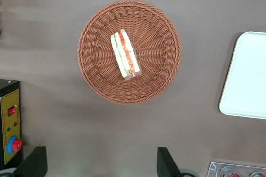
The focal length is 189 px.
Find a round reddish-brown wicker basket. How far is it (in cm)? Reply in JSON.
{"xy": [92, 68], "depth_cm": 58.2}
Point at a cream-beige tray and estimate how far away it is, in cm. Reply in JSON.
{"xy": [249, 78], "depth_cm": 59.1}
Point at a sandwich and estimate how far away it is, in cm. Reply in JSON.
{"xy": [125, 54], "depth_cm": 49.0}
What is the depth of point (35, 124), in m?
0.673
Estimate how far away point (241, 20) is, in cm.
54.9
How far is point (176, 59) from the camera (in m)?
0.529
